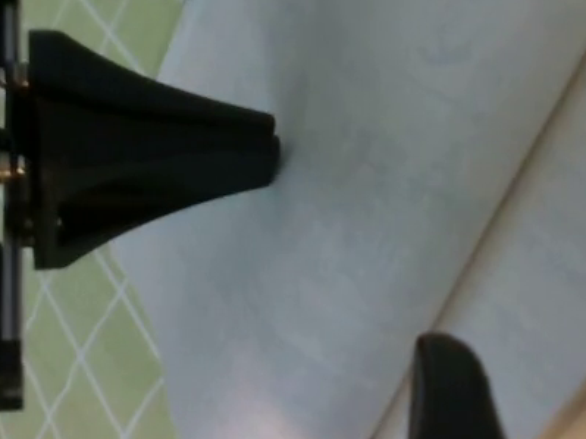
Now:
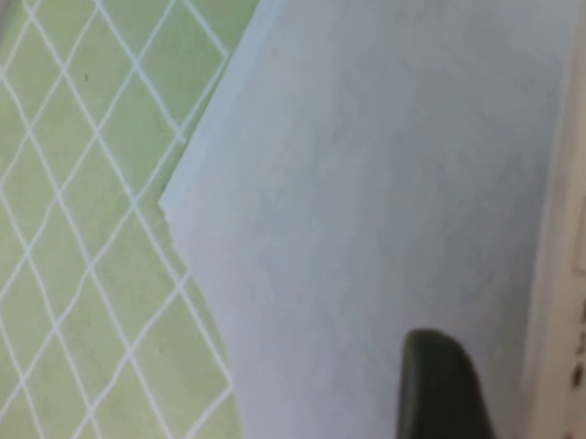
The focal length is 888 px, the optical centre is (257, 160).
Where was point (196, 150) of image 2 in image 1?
hidden
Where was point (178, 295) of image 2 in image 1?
[119, 299]
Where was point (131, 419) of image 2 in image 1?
[84, 416]
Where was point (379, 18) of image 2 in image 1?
[260, 36]
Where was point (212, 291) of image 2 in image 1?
[143, 288]
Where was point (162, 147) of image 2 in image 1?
hidden
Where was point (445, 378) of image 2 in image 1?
on the gripper
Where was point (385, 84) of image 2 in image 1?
[264, 89]
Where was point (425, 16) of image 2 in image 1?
[290, 30]
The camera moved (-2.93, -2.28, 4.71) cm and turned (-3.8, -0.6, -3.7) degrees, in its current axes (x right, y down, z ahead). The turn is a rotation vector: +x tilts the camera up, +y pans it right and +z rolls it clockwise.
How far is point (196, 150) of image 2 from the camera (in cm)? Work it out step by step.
In image 1: hidden, so can't triangulate
Depth ≈ 35.6 cm
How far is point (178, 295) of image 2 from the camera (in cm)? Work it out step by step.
In image 1: (119, 299)
Lens distortion: small
Without the rotation = (119, 299) rotated by (3.8, 0.6, 3.7) degrees = (123, 230)
Disparity in y = 230 - 295 = -65 px
Pixels from centre = 230 - 160 = 70 px
Depth = (focal length · move down - pixels from centre · move ahead) / disparity = (888 · (-2.28) - 70 · 4.71) / (-65) = (-2024.64 - 329.7) / (-65) = -2354.34 / (-65) = 36.2 cm
